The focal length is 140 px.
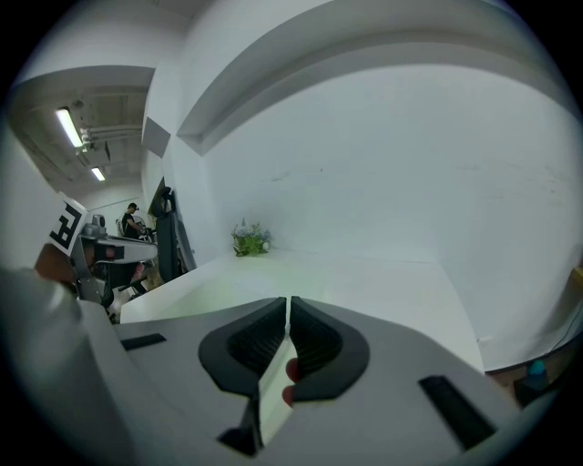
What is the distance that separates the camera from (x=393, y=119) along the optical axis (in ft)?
0.806

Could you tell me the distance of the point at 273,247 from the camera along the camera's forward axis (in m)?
0.590

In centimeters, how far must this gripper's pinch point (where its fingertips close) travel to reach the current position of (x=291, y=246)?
43.1

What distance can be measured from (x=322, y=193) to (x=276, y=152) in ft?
0.741

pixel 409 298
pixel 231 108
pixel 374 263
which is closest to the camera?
pixel 409 298

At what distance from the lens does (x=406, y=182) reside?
0.279m

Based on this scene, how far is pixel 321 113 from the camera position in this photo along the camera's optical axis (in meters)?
0.333

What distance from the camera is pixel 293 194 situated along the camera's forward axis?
465mm

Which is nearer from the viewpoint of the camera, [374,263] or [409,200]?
[409,200]

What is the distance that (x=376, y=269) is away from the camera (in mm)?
330

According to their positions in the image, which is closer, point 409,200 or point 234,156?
point 409,200

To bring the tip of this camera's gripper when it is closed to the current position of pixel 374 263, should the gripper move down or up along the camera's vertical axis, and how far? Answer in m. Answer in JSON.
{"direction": "down", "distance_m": 0.042}

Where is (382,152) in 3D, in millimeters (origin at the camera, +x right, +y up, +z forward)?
(228, 201, 290)

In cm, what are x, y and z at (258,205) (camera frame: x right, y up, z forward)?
(-14.9, 10.8, 56.8)

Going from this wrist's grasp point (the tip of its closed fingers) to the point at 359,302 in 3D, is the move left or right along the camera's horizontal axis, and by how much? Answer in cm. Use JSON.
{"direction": "right", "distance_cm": 14.2}

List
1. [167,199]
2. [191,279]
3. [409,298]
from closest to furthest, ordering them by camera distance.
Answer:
[409,298]
[191,279]
[167,199]

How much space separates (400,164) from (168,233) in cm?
95.3

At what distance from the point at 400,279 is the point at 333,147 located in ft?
1.284

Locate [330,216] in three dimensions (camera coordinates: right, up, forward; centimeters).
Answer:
(11.4, 4.5, 41.8)

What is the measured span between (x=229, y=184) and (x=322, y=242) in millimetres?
536

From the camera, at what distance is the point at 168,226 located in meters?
0.550

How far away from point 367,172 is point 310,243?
0.959ft

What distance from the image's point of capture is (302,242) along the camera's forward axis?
1.645 feet

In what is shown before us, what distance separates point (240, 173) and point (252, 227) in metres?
0.266

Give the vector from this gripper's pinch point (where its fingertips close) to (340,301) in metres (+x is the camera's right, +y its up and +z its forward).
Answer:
(0.105, -0.097, 0.157)

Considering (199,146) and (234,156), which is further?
(199,146)

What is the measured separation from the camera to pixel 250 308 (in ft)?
0.294
